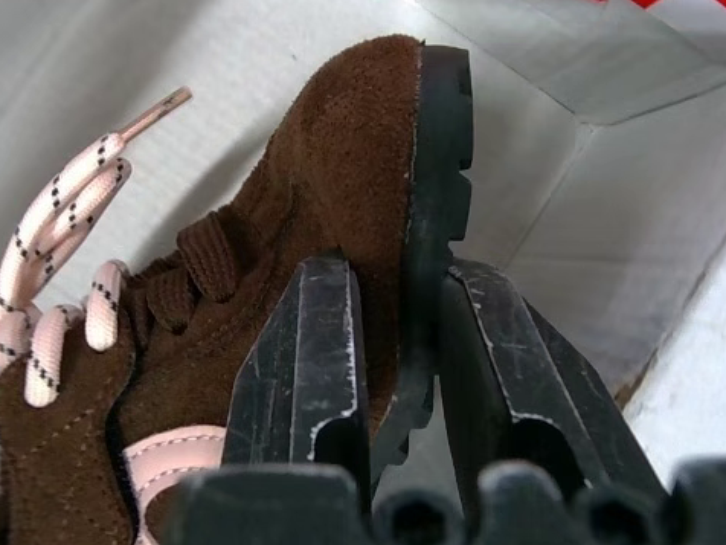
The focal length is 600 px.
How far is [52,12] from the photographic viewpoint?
19.6 cm

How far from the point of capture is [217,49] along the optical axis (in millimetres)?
212

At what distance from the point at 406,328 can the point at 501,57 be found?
0.146m

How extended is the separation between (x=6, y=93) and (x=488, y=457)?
7.98 inches

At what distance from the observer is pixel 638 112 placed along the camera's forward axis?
18.9 cm

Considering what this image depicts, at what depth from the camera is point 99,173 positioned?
4.69 inches

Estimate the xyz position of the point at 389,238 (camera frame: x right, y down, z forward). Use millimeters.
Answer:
(4, -6, 99)

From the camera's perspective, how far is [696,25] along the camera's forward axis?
0.130 meters

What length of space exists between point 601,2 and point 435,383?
10.4cm

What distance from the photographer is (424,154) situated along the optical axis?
0.324 feet

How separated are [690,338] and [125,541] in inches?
3.97

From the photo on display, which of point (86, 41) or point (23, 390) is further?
point (86, 41)

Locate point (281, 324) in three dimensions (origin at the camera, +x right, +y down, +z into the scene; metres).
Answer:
(-0.011, 0.007, 0.082)

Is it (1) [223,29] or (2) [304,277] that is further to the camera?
(1) [223,29]

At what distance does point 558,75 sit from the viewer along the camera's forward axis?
0.199m

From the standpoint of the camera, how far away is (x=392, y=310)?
9.9 centimetres

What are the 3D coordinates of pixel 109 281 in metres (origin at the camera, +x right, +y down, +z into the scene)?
(-0.045, 0.002, 0.106)

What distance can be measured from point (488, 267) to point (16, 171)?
0.181m

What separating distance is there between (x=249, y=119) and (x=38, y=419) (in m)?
0.140

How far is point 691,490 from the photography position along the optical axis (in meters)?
0.058

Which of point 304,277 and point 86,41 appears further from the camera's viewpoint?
point 86,41
